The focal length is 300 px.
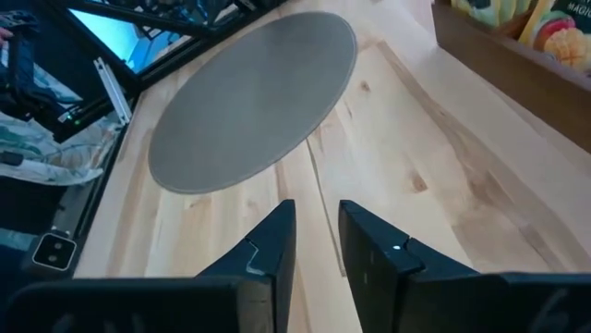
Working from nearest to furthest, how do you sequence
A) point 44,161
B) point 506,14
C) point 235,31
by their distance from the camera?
point 506,14 → point 235,31 → point 44,161

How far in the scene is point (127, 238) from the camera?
389 millimetres

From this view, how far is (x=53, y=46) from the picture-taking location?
748 millimetres

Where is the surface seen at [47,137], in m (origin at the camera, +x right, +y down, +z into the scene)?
(-2.176, -0.249, 2.624)

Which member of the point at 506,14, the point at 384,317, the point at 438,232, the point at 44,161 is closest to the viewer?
the point at 384,317

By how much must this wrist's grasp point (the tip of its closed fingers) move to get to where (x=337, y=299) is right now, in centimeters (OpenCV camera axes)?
(2.1, 7.9, 11.1)

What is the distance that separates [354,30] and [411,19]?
0.263 ft

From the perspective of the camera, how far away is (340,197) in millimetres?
271

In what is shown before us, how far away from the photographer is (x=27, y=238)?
222.0 cm

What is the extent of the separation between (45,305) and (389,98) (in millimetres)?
319

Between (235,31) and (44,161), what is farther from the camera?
(44,161)

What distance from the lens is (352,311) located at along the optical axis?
0.690 feet

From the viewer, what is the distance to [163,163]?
45.8 centimetres

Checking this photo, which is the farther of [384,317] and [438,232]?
[438,232]

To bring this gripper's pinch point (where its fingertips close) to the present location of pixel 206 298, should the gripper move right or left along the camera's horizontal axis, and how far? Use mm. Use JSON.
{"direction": "left", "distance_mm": 20}

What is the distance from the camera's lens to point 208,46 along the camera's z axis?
65.7cm

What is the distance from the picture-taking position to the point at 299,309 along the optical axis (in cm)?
22.8

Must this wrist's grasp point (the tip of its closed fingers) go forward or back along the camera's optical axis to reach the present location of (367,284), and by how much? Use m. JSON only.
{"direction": "back", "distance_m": 0.030}

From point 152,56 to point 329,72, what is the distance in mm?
545

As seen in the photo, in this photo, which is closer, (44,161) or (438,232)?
(438,232)

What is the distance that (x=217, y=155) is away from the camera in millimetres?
401

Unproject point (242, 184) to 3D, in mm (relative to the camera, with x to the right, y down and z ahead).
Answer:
(-59, 22, 345)

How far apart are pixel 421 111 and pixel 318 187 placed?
121mm

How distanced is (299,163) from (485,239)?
0.180 m

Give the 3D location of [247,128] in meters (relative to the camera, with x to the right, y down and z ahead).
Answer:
(-0.063, -0.050, 0.405)

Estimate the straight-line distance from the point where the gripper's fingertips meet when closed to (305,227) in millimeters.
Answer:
165

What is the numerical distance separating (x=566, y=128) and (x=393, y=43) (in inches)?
8.26
